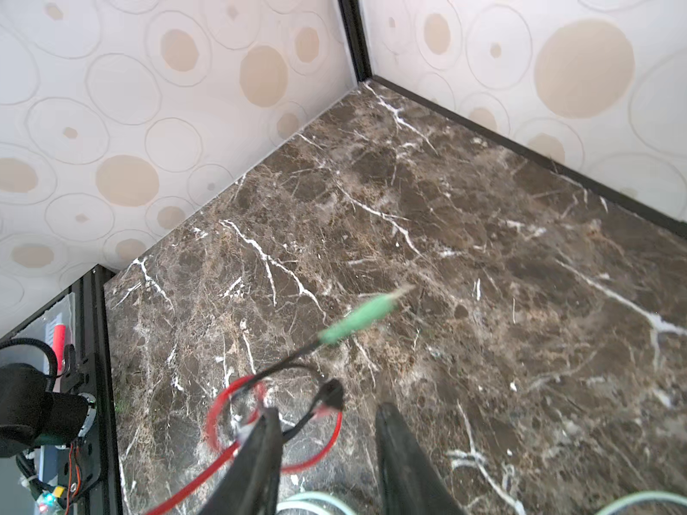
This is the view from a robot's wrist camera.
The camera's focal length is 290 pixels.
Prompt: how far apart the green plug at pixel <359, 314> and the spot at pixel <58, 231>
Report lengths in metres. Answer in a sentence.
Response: Taking depth into account, the green plug at pixel <359, 314> and the spot at pixel <58, 231> are 0.602 m apart.

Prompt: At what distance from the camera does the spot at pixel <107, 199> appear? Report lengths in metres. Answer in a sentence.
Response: The spot at pixel <107, 199> sits 0.548 m from the camera.

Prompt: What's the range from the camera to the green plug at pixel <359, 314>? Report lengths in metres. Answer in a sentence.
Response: The depth of the green plug at pixel <359, 314> is 0.389 m.

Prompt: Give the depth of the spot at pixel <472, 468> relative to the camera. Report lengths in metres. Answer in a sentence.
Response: The spot at pixel <472, 468> lies at roughly 0.285 m from the camera.

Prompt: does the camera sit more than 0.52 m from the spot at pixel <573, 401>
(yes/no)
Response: no

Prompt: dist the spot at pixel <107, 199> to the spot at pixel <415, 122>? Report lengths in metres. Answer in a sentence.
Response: The vector from the spot at pixel <107, 199> to the spot at pixel <415, 122> has a length of 0.611 m.

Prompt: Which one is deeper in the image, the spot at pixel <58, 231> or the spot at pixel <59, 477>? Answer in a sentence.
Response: In terms of distance to the camera, between the spot at pixel <59, 477> and the spot at pixel <58, 231> the larger belongs to the spot at pixel <58, 231>.

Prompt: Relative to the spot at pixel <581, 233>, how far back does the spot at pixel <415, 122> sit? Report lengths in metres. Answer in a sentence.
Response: The camera's distance to the spot at pixel <415, 122> is greater than its distance to the spot at pixel <581, 233> by 0.173 m.

